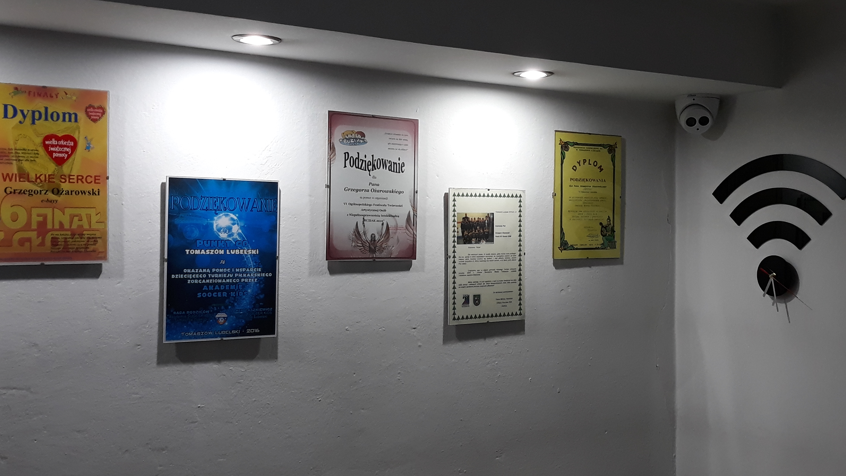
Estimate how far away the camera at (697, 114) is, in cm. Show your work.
Endpoints: (675, 105), (719, 105)
Actual span ≈ 10.9 cm
Apparent span = 719 − 675 = 44 px
Focal length ≈ 910 px
Depth = focal length × actual span ÷ apparent span = 910 × 10.9 ÷ 44 = 225.4 cm
